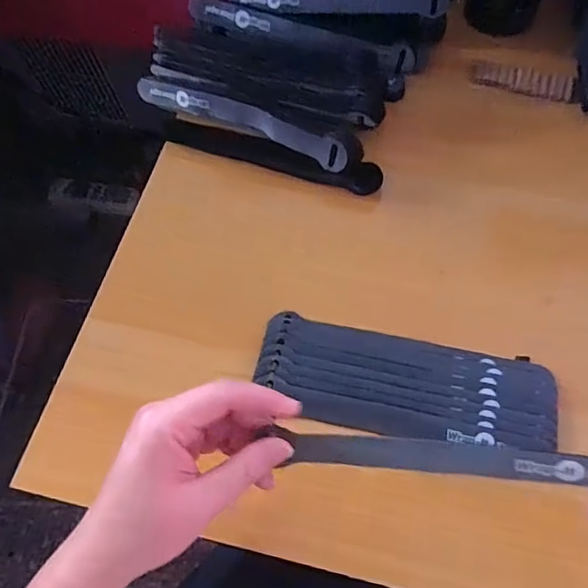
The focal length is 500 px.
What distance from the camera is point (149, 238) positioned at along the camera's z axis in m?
0.424

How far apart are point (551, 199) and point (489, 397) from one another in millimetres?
210

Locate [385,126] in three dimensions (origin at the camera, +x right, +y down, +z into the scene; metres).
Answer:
(0.090, -0.164, 0.486)

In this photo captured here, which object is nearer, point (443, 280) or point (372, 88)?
point (372, 88)

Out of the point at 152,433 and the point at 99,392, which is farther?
the point at 99,392

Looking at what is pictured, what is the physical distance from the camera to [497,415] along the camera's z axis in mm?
325

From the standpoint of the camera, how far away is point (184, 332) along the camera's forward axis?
1.479ft

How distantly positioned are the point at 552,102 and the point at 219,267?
1.147ft

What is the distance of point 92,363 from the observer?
1.292ft

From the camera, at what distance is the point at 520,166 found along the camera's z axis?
45.5cm

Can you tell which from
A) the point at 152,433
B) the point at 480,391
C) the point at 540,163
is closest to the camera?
the point at 152,433

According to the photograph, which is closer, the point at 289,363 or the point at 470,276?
the point at 289,363

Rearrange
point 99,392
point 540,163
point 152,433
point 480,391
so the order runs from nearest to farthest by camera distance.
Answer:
1. point 152,433
2. point 480,391
3. point 99,392
4. point 540,163

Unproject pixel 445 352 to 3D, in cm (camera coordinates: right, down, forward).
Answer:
(10.7, 4.1, 35.1)

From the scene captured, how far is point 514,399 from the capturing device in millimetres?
329

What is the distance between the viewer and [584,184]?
423mm

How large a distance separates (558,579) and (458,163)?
0.347 meters

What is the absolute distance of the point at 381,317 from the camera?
0.491 meters

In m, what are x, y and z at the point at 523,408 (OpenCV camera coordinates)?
(0.152, 0.076, 0.326)

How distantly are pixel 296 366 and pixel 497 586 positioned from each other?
191 mm

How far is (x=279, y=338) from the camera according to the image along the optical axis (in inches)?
14.08

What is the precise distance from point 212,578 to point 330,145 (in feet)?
1.167

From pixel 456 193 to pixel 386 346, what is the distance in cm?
19.6
